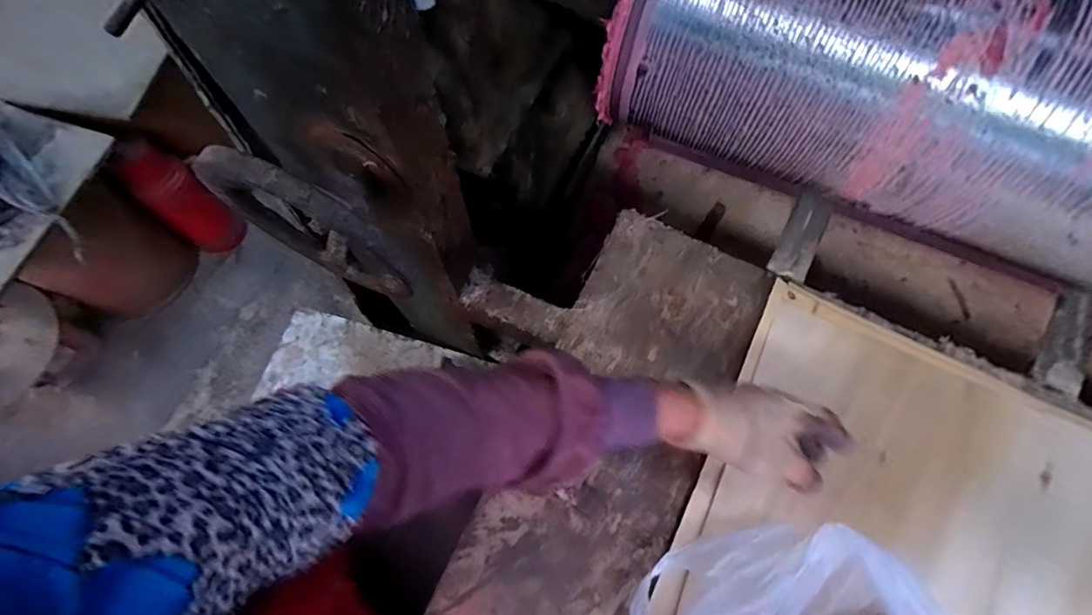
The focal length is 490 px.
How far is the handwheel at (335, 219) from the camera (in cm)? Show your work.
Edges: (190, 161), (412, 291)
Actual size ~ 19.6 cm
Apparent size = sqrt((412 - 190)**2 + (291 - 161)**2) = 257 px
Distance = focal length * actual size / apparent size = 490 * 19.6 / 257 = 37.4 cm
